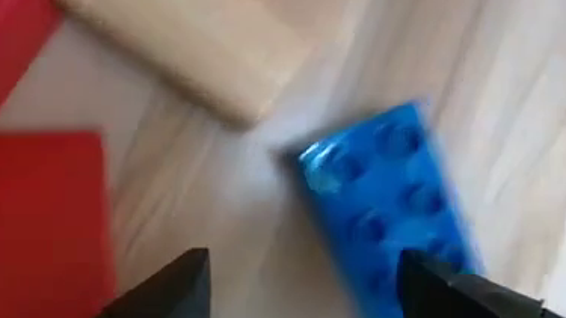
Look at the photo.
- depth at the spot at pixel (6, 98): 116 millimetres
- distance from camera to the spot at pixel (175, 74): 114 millimetres
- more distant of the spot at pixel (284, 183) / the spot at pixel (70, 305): the spot at pixel (284, 183)
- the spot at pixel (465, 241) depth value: 126 millimetres
